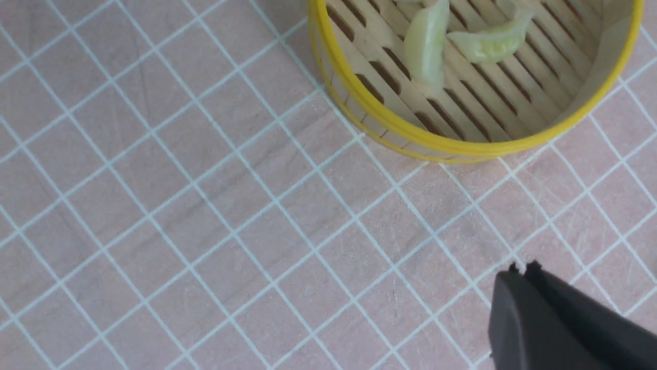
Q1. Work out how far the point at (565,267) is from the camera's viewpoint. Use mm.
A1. 377

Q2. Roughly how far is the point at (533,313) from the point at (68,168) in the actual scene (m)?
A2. 0.360

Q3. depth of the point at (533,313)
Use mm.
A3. 91

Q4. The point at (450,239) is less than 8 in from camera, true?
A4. no

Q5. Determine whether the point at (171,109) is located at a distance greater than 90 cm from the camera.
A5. no

